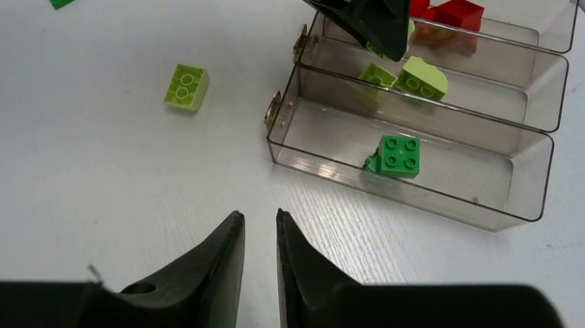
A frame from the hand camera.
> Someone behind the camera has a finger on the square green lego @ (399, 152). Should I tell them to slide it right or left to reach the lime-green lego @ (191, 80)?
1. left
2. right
1
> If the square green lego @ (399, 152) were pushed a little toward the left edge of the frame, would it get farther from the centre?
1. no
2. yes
1
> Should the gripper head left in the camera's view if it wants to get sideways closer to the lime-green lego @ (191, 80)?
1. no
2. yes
2
